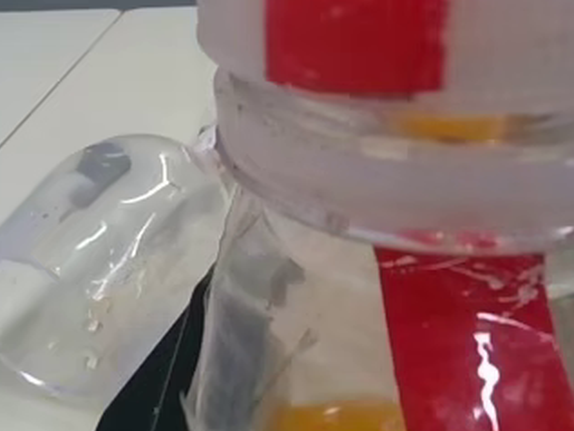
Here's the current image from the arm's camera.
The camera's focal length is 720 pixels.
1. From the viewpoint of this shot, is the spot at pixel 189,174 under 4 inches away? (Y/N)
N
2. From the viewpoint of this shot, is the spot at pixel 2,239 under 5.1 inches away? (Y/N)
N
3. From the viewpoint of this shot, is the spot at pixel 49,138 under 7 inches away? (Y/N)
N
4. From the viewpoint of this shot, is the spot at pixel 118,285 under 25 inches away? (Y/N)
Y
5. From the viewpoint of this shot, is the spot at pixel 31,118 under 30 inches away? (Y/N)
Y
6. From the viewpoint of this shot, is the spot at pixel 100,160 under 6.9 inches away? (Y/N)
N
